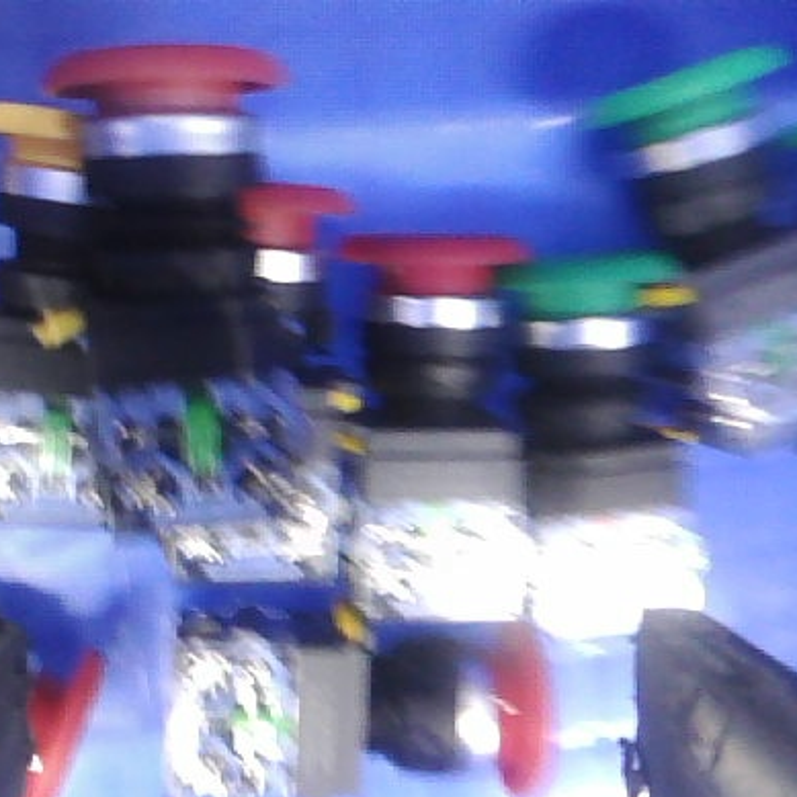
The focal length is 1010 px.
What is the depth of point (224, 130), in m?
0.162
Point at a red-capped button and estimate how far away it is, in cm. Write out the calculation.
Pixel: (138, 76)
Edges: (46, 79), (283, 79)
Span in pixels = 283 - 46 = 237 px
Real span ≈ 3.7 cm
Distance from the camera = focal length · real span / span in pixels = 1010 · 3.7 / 237 = 15.8 cm
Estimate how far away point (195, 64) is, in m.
0.154
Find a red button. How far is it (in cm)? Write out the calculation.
Pixel: (283, 214)
Edges: (294, 248), (298, 185)
Span in pixels = √((298 - 294)² + (248 - 185)²) = 63 px
Real span ≈ 1.1 cm
Distance from the camera = focal length · real span / span in pixels = 1010 · 1.1 / 63 = 17.6 cm
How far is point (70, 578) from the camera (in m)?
0.202
